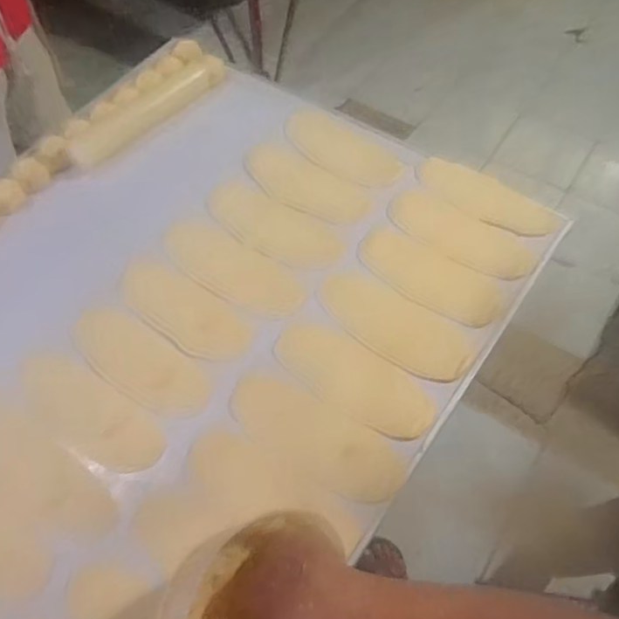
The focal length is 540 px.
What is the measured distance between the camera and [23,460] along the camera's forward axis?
0.696 metres

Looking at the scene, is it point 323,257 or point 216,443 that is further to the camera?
point 323,257

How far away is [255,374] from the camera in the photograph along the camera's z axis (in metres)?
0.724

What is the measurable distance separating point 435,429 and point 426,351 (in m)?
0.109

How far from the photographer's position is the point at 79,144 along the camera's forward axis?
0.925 metres

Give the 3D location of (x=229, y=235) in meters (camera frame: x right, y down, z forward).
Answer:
(-0.113, -0.103, 0.821)

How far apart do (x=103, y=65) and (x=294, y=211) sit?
5.894 feet

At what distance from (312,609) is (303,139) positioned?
28.92 inches

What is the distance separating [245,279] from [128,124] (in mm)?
364

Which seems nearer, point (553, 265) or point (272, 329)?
point (272, 329)

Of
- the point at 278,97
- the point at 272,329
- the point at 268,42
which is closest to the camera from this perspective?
the point at 272,329

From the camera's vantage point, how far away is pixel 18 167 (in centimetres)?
90.4

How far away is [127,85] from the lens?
101.3 cm

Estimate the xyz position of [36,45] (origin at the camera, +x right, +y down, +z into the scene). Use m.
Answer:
(-0.602, -0.576, 1.334)

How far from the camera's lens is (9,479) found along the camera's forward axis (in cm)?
68.5

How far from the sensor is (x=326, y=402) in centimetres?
70.3

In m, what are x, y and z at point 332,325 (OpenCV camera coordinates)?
(0.034, 0.025, 0.751)

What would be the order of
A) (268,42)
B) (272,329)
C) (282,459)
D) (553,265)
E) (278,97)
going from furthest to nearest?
(268,42) > (553,265) > (278,97) > (272,329) > (282,459)

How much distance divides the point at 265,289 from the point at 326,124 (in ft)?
1.109

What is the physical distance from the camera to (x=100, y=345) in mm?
757

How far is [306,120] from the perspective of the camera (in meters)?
0.952

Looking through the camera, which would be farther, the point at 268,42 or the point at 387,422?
the point at 268,42

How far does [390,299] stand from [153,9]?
7.174ft
